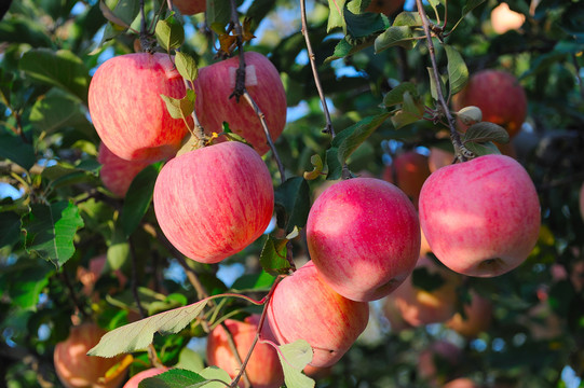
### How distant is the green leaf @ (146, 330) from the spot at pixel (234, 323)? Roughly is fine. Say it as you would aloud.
one hundred fifty-five millimetres

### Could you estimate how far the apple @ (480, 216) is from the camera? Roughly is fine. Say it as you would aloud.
five hundred seventy-three millimetres

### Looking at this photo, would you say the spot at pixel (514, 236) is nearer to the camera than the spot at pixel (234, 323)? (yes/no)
yes

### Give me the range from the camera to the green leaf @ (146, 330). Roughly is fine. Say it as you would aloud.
six hundred thirty-three millimetres

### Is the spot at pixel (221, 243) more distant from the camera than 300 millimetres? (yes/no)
yes

